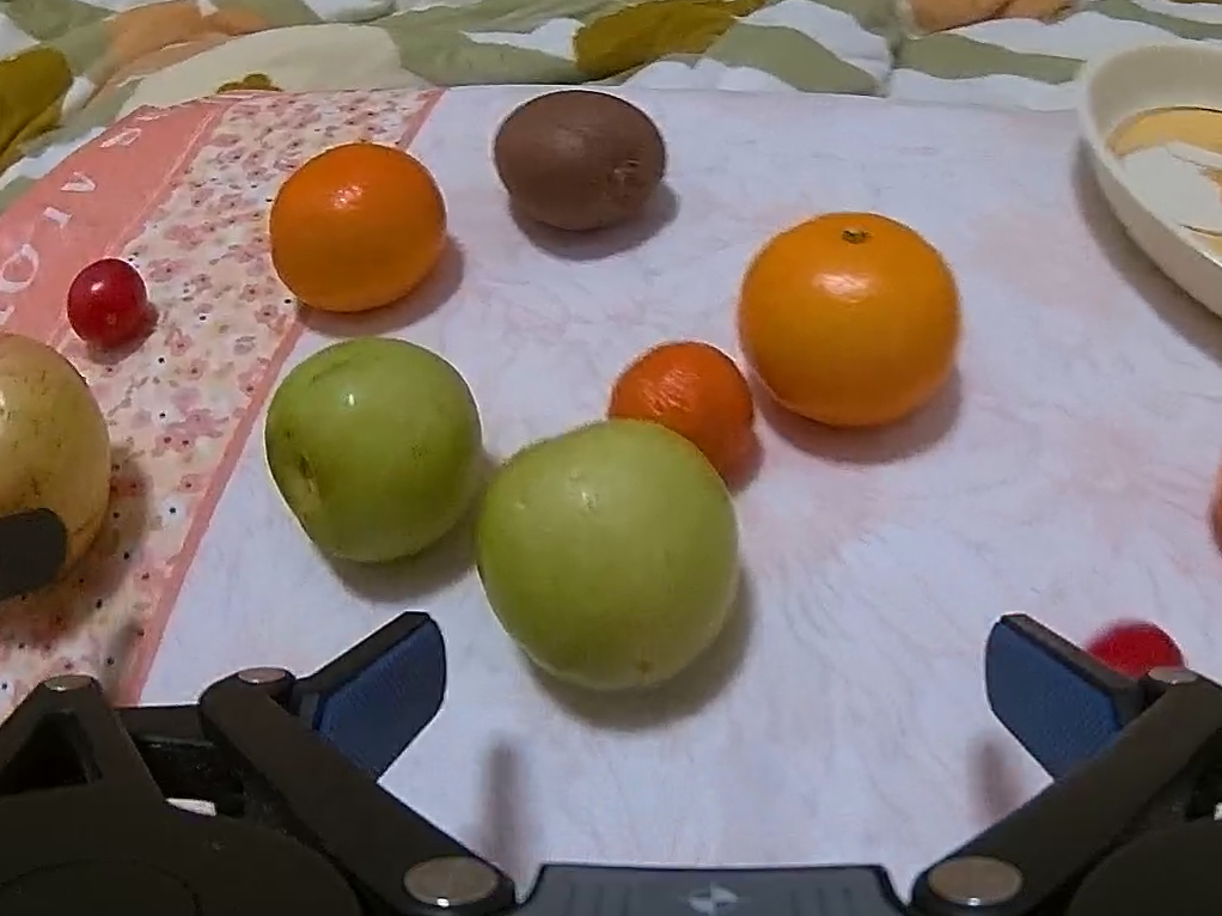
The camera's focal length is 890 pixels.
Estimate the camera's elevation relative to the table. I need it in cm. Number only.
18.4
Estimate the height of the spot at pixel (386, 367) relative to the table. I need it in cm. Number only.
4.5
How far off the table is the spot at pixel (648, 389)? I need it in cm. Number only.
2.9
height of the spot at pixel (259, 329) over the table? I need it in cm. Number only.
0.0
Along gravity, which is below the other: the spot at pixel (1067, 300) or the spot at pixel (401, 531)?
spot at pixel (1067, 300)
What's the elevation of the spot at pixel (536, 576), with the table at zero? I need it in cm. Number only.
3.7
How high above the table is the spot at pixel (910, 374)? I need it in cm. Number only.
2.7
